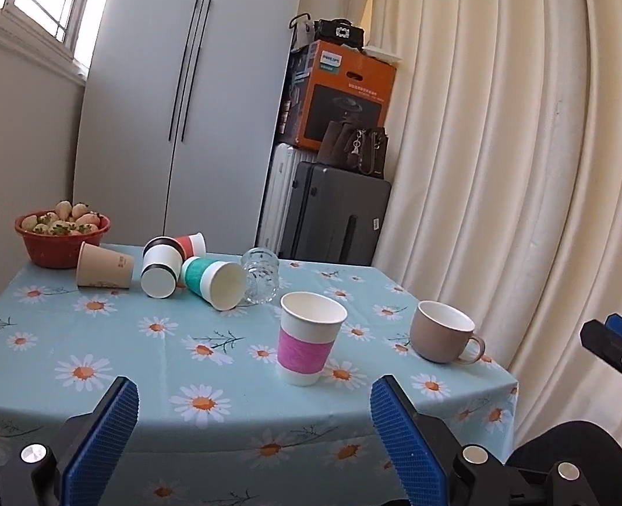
Prompt: the depth at the surface at (x=32, y=434)? Use centimeters.
Response: about 22.5 centimeters

Prompt: Which one is deeper in the image, the surface at (x=476, y=128) or the surface at (x=31, y=310)?
Response: the surface at (x=476, y=128)

Prompt: how far between the surface at (x=406, y=331) and the surface at (x=216, y=286)
Use centimeters.
Response: about 33.2 centimeters

Prompt: ok so the surface at (x=386, y=176) and the surface at (x=216, y=286), which one is further away from the camera in this shot
Response: the surface at (x=386, y=176)

Prompt: please estimate depth for the surface at (x=375, y=231)
Use centimeters.
Response: about 162.2 centimeters

Prompt: Find the depth of the surface at (x=406, y=331). Use centimeters.
Response: about 60.2 centimeters

Prompt: Distance of the surface at (x=31, y=310) relative to the surface at (x=32, y=434)? Use centimeters.
Response: about 20.9 centimeters

